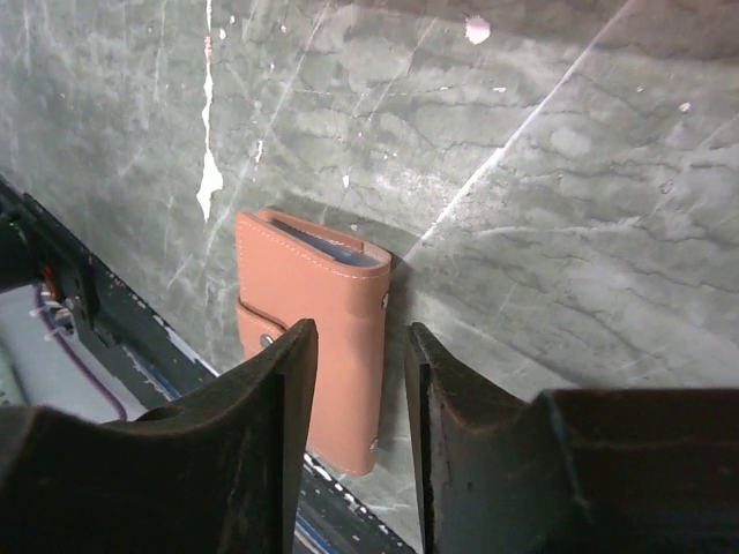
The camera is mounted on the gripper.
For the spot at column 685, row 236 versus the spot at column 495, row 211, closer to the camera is the spot at column 685, row 236.
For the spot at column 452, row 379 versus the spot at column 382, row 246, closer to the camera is the spot at column 452, row 379.
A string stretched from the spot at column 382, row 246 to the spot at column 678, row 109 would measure 0.099 metres.
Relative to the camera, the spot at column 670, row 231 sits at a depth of 0.112 metres.
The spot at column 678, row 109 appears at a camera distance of 0.102 metres.
